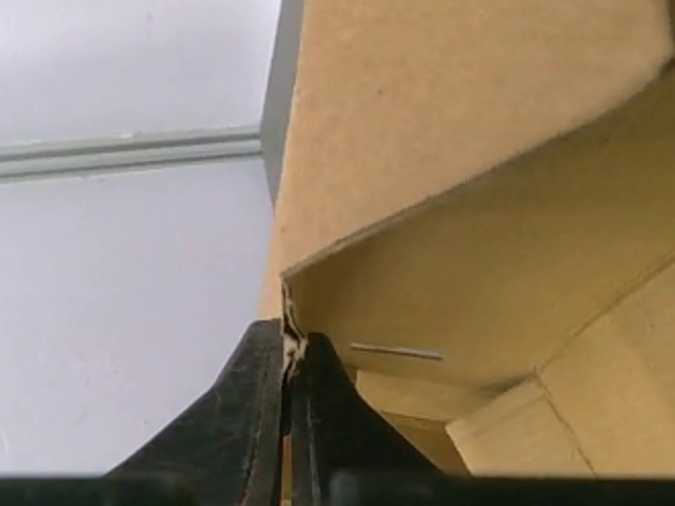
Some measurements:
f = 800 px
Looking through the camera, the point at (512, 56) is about 79 millimeters away.
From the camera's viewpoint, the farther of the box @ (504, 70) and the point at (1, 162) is the point at (1, 162).
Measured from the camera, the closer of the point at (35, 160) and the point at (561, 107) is the point at (561, 107).
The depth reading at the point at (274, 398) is 107 millimeters.
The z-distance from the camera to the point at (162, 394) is 794 millimeters.
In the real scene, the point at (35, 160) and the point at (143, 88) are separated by 158 millimeters, point to point.
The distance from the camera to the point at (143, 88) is 786 millimeters.
